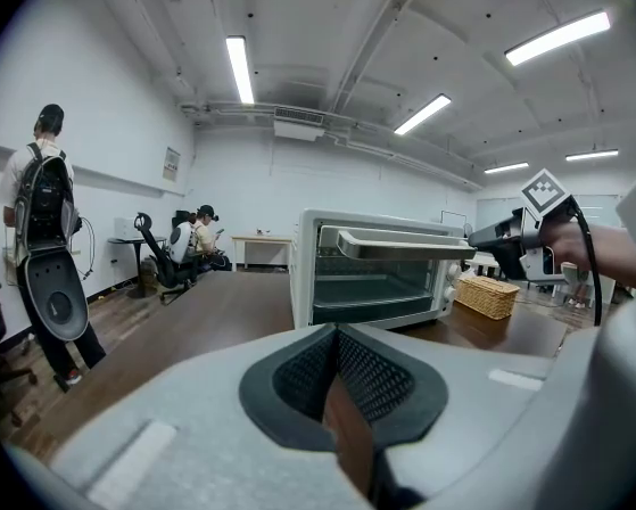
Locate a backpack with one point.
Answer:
(46, 203)

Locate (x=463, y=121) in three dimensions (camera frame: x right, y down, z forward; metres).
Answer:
(3.237, -3.001, 2.407)

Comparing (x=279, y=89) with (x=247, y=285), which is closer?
(x=247, y=285)

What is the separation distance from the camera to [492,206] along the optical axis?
371.9 cm

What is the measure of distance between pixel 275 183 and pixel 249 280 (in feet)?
10.62

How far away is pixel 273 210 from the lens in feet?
11.57

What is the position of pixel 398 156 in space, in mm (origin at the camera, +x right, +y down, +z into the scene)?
(1845, -2280, 3341)

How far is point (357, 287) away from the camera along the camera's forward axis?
0.47 m

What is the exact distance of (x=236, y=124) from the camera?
303.8cm

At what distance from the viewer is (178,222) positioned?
2.92m

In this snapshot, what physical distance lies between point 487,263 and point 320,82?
3.79 metres

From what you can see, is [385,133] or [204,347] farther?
[385,133]

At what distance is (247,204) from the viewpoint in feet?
11.19

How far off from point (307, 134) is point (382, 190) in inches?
85.94

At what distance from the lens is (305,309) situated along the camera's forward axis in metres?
0.32

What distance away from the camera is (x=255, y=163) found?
3298 millimetres

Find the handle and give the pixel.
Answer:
(404, 247)

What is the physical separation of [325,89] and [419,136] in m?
2.75

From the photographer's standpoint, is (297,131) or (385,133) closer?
(297,131)
